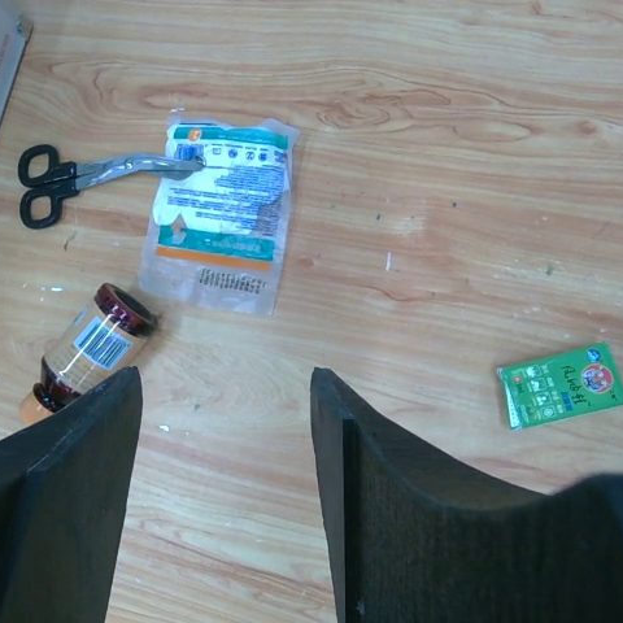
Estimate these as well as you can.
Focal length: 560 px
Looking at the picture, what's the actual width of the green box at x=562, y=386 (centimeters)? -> 3 cm.
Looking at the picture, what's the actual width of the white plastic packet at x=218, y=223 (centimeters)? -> 9 cm.
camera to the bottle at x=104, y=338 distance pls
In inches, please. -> 13 in.
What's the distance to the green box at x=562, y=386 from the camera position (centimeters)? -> 30 cm.
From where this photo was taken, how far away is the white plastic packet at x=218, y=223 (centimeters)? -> 37 cm.
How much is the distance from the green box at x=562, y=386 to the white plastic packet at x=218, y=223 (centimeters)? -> 22 cm.
